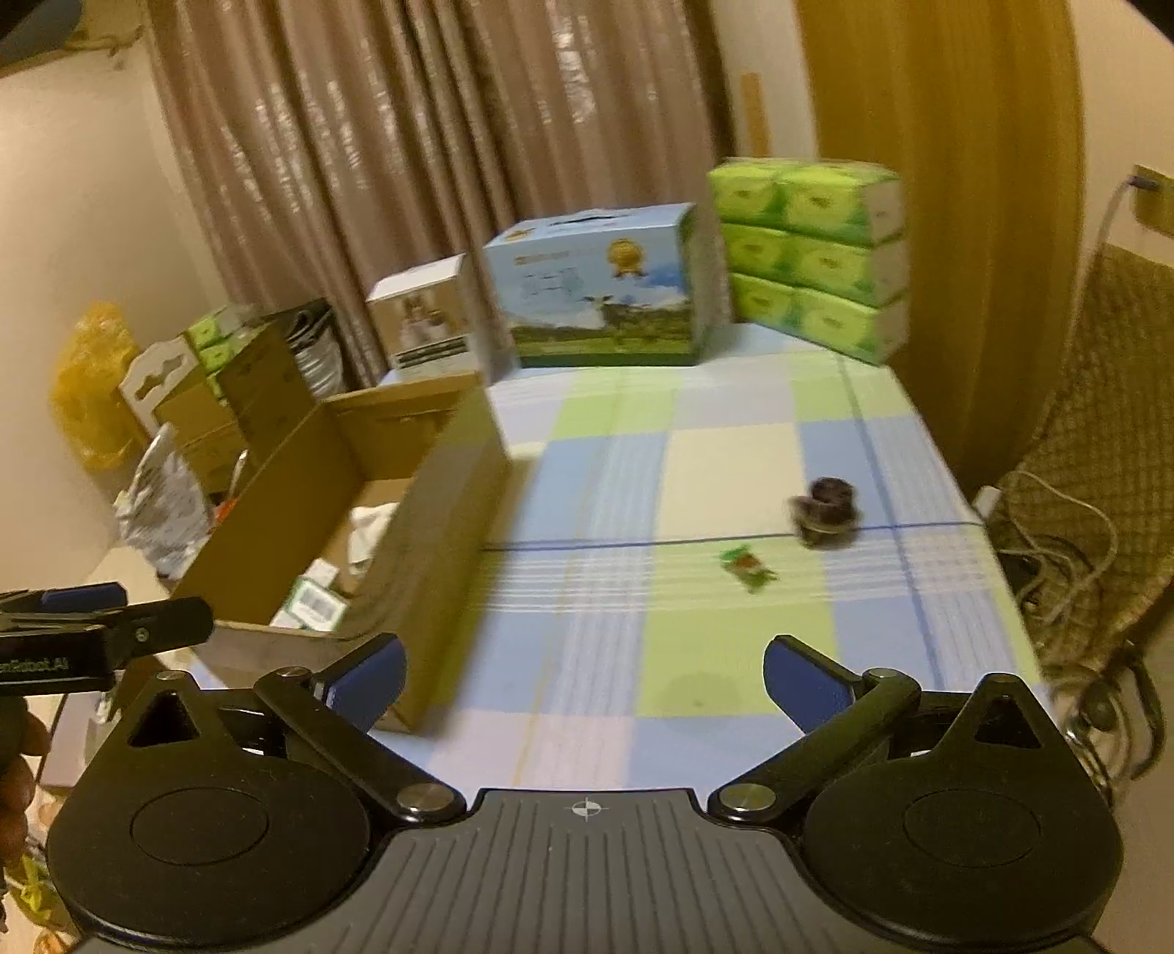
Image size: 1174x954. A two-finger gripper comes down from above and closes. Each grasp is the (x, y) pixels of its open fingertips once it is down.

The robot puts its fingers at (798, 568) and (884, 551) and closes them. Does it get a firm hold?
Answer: No

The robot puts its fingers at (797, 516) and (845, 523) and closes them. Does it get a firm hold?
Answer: No

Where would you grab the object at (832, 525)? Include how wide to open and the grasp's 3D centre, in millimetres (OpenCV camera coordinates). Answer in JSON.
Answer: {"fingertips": [[779, 514], [864, 525]], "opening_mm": 80, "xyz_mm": [211, 11, 460]}

